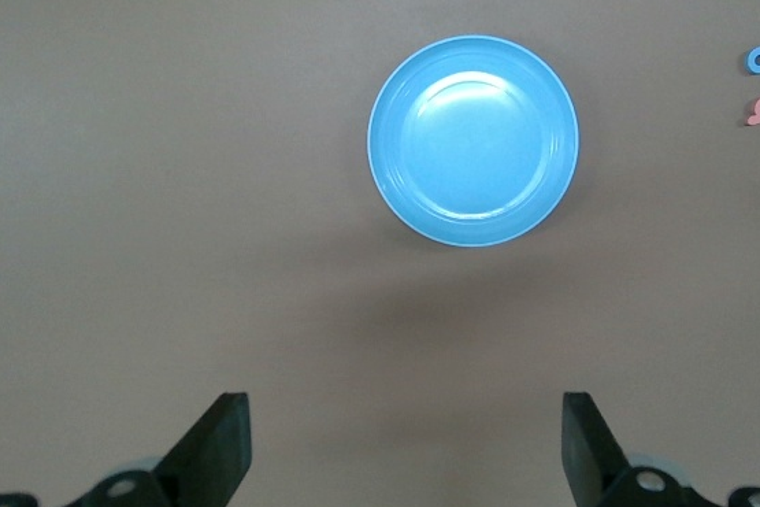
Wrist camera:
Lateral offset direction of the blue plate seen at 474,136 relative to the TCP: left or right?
right
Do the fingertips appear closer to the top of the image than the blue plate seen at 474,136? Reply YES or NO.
NO
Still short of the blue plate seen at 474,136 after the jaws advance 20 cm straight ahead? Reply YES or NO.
YES
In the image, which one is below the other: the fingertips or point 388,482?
point 388,482
